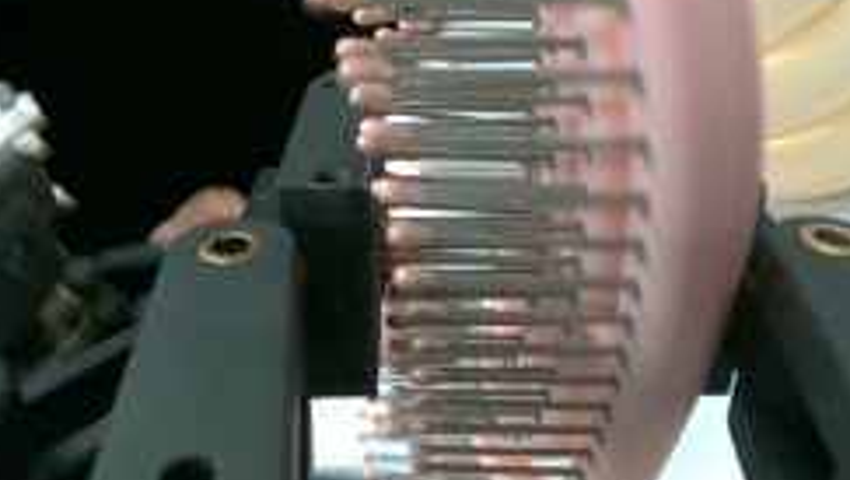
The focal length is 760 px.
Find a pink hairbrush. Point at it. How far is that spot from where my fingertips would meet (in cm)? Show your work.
Where the fingertips would meet: at (492, 187), depth ≈ 11.2 cm
Pink hairbrush: at (571, 369), depth ≈ 8.4 cm
Ahead = object depth − fingertip depth = 8.4 − 11.2 = -2.8 cm
Right of the fingertips ≈ 0.7 cm
Down from the fingertips ≈ 1.9 cm
Total distance = √(ahead² + right² + down²) = √((-2.8)² + 0.7² + 1.9²) = 3.5 cm
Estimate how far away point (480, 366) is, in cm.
9.1
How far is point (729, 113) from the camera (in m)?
0.067
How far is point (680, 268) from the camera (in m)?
0.073
